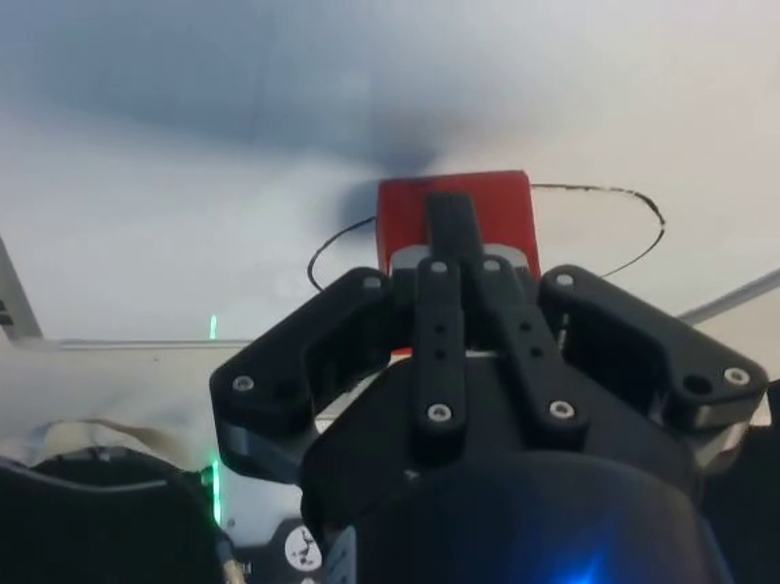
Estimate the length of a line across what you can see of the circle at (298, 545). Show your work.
True size ≈ 3.7 cm
Endpoints: (291, 531), (311, 571)
Size in pixels = √((311 - 291)² + (571 - 531)²) = 45 px
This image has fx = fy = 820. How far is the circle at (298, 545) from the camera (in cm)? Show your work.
Distance = focal length · true size / size in pixels = 820 · 3.7 / 45 = 67.4 cm
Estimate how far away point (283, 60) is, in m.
0.21
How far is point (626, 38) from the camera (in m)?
0.21
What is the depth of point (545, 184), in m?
0.29
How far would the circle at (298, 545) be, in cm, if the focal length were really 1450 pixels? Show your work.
Distance = focal length · true size / size in pixels = 1450 · 3.7 / 45 = 119.2 cm
